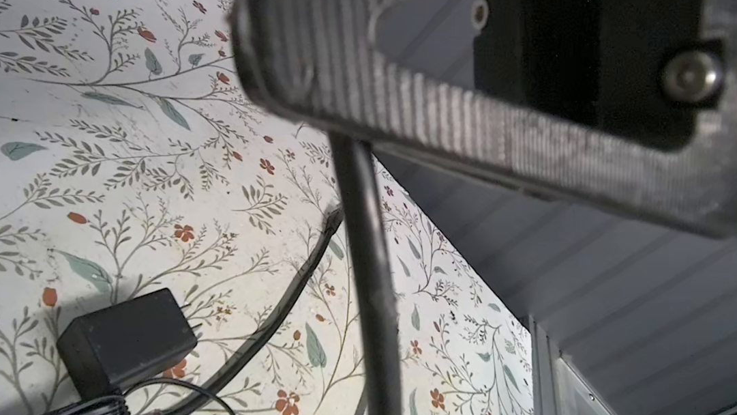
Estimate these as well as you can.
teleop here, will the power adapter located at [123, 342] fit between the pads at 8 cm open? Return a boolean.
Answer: true
